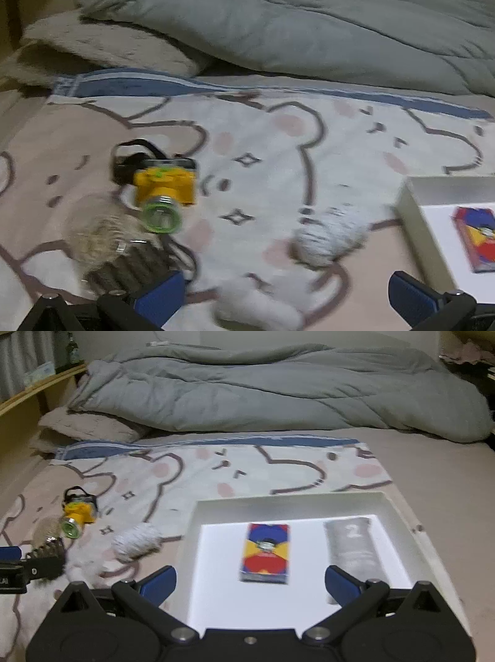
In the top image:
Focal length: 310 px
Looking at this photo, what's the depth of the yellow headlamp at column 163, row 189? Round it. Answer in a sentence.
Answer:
In camera coordinates, the yellow headlamp at column 163, row 189 has a depth of 33 centimeters.
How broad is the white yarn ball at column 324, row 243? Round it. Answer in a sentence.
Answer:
The white yarn ball at column 324, row 243 has a width of 4 centimeters.
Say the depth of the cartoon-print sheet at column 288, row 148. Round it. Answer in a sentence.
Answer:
The estimated depth of the cartoon-print sheet at column 288, row 148 from the camera is 44 centimeters.
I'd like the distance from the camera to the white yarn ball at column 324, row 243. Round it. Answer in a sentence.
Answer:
The distance between the lens and the white yarn ball at column 324, row 243 is 29 centimeters.
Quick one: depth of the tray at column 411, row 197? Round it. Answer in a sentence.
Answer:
The estimated depth of the tray at column 411, row 197 from the camera is 33 centimeters.
